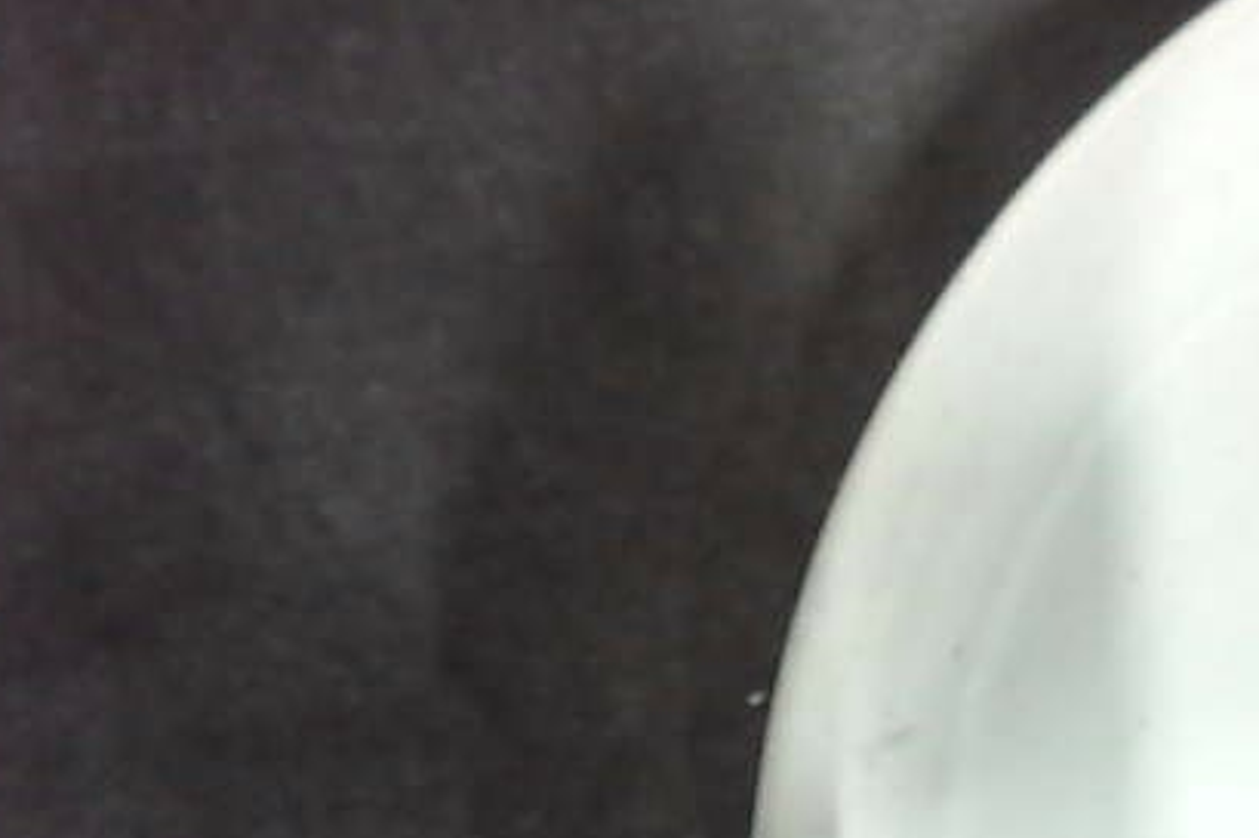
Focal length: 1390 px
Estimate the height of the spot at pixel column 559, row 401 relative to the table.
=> 0.0 centimetres
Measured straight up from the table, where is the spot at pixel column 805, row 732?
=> 2.1 centimetres
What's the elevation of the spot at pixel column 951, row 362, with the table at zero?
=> 2.4 centimetres
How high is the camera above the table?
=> 14.1 centimetres
